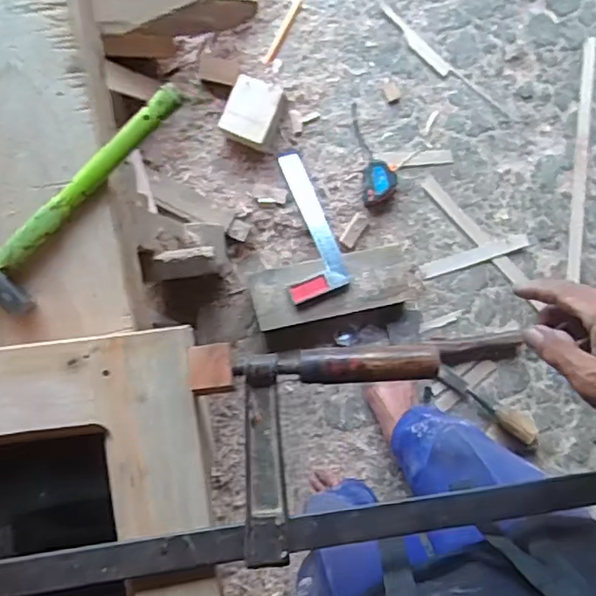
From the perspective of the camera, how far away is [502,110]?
121.9 cm

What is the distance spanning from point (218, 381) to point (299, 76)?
3.051 feet

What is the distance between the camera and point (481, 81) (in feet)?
4.009

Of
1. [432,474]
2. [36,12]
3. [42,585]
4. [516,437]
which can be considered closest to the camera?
[42,585]

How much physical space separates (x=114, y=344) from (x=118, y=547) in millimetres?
153

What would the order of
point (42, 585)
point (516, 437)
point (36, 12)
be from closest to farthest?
point (42, 585)
point (36, 12)
point (516, 437)

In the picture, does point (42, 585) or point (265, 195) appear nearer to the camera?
point (42, 585)

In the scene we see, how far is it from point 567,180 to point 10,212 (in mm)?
1056

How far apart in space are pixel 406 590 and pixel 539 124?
106.4 centimetres

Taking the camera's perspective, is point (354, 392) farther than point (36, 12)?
Yes

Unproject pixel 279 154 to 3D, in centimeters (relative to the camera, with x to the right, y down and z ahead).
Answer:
(-3.4, -29.2, 122.4)

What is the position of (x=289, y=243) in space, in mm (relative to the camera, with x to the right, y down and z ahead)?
(-14, -111, 1226)

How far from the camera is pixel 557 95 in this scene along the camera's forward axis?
47.46 inches

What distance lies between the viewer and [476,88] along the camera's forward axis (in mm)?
1222

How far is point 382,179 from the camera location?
3.892 ft

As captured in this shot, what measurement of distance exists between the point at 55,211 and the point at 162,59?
2.624ft

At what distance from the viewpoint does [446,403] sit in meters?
1.220

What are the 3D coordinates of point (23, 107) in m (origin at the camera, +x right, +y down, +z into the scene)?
(-0.239, -0.167, 0.549)

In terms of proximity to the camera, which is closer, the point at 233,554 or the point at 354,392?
the point at 233,554

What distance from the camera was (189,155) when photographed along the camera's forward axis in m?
1.219

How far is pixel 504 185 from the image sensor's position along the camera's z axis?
121.3 centimetres

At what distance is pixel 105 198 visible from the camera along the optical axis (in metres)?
0.552

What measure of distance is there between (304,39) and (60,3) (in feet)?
2.516
